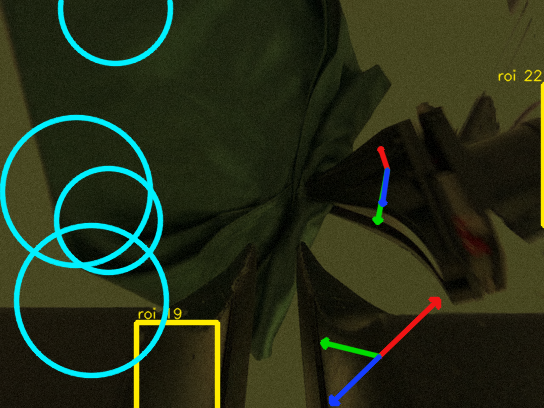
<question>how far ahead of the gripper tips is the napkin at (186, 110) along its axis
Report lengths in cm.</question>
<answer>8.9 cm.</answer>
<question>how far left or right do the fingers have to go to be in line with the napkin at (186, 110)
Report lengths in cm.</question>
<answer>5.2 cm left.</answer>
